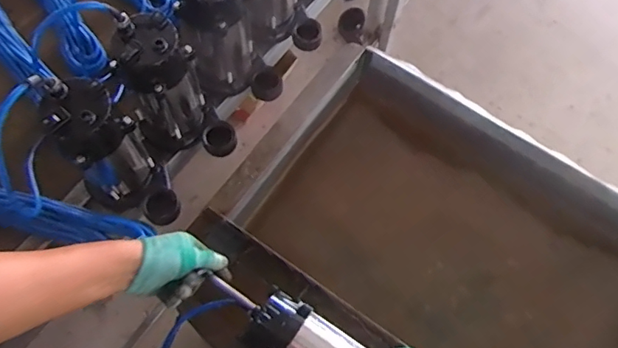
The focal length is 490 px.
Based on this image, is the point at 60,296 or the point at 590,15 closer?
the point at 60,296

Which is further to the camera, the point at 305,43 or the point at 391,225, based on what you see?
the point at 391,225

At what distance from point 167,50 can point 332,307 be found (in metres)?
0.43

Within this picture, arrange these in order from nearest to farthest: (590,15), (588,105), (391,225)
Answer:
(391,225) < (588,105) < (590,15)

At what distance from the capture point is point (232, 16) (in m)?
0.71

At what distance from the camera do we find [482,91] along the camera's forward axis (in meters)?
1.82

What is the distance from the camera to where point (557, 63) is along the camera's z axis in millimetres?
1862

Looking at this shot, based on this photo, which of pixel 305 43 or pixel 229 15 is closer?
pixel 229 15

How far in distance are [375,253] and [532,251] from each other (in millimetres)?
289

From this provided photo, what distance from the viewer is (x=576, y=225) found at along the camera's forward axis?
885 mm

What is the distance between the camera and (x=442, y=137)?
96.9 centimetres

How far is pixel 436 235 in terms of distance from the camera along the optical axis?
980mm

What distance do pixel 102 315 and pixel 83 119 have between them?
1096 millimetres

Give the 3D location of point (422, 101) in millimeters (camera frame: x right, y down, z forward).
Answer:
(220, -141, 959)

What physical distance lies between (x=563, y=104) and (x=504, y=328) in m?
1.16

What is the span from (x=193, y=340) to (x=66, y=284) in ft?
3.00

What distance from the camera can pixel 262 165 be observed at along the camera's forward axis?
82.9 cm

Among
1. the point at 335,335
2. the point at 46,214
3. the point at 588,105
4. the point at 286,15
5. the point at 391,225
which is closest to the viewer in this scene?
the point at 335,335

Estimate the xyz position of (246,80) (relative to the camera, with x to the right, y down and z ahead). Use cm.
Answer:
(-10.8, -16.2, 85.9)

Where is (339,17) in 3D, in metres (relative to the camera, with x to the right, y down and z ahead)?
(0.116, -0.596, 1.880)

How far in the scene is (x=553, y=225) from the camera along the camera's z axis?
89.9 centimetres

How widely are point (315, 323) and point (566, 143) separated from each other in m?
1.46

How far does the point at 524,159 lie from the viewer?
0.91 meters
